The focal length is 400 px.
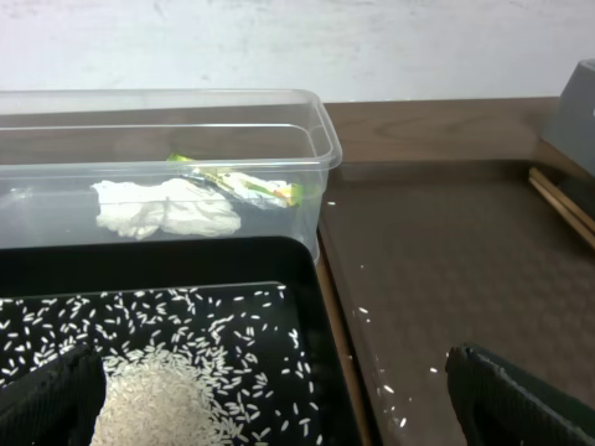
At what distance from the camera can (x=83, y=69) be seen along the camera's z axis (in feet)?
1.693

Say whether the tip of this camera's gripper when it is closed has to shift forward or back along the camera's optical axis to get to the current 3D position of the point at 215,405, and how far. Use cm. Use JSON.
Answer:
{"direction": "forward", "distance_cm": 14.0}

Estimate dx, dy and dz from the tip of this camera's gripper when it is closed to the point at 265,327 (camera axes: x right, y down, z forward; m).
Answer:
(-0.016, 0.040, 0.188)

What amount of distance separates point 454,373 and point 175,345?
0.212 metres

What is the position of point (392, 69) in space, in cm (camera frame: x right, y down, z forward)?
(14.0, -22.9, 61.0)

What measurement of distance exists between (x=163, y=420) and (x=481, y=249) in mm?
296

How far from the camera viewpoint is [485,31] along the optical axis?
1.988 ft

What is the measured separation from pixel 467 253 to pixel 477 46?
0.403 m

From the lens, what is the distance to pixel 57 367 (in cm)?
7.9

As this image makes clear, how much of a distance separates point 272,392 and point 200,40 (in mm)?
459

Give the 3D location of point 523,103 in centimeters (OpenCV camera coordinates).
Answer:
(36.6, -19.4, 67.1)

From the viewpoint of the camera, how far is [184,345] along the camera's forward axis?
266 millimetres

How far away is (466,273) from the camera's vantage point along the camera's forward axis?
345 millimetres

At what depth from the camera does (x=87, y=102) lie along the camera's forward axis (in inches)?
13.69

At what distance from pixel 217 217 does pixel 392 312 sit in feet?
0.483

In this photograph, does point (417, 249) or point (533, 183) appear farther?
point (533, 183)

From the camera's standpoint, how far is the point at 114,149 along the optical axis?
0.376 m

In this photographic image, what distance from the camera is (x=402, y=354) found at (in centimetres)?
27.6

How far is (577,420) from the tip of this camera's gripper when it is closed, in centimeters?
5.8

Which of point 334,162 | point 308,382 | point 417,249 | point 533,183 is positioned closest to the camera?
point 308,382

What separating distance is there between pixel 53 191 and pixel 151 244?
7.3cm

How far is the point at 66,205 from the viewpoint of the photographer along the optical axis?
0.878 ft

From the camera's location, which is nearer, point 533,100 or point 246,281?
point 246,281

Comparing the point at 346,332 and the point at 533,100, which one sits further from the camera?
the point at 533,100

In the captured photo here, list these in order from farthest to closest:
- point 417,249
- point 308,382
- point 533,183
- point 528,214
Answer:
point 533,183 → point 528,214 → point 417,249 → point 308,382

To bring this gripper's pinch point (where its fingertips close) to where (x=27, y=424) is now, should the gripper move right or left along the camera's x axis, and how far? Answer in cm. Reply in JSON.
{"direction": "left", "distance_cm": 4.2}

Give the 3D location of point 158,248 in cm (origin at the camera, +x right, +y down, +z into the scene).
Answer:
(-10.1, 1.8, 28.4)
